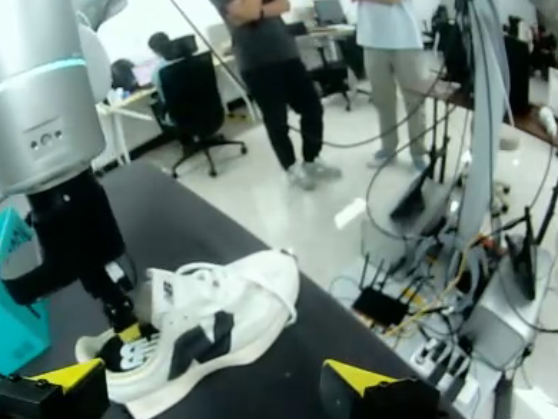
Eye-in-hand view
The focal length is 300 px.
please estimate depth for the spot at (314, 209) 6 feet
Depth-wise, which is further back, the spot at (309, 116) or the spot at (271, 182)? The spot at (271, 182)
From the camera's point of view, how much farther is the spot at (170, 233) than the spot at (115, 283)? 1 foot
